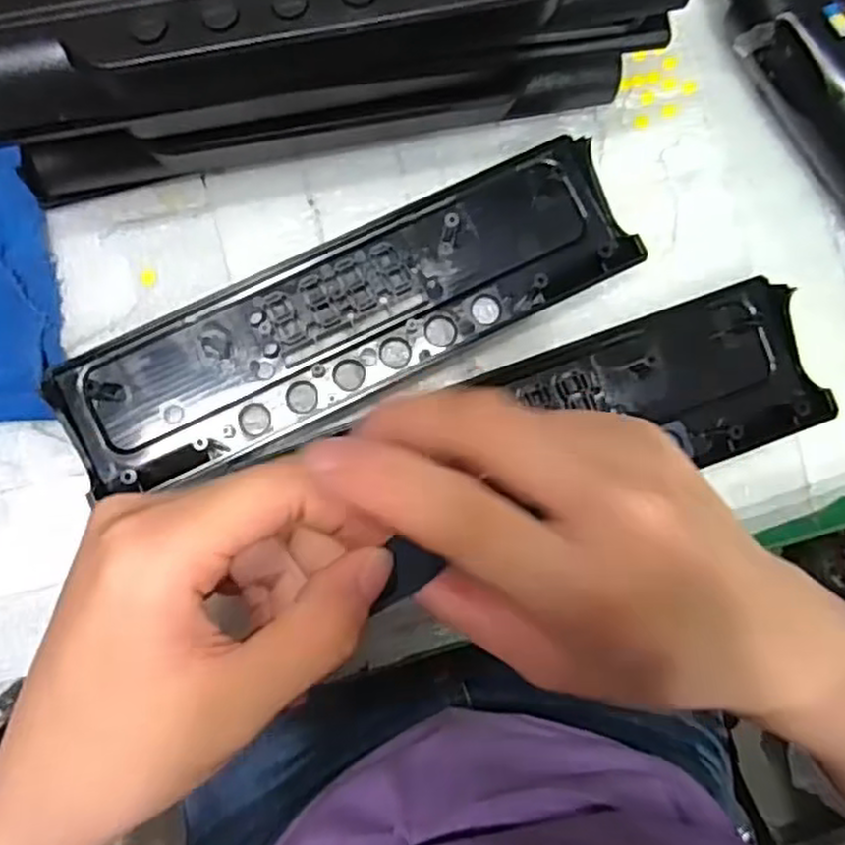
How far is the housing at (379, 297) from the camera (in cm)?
31.1
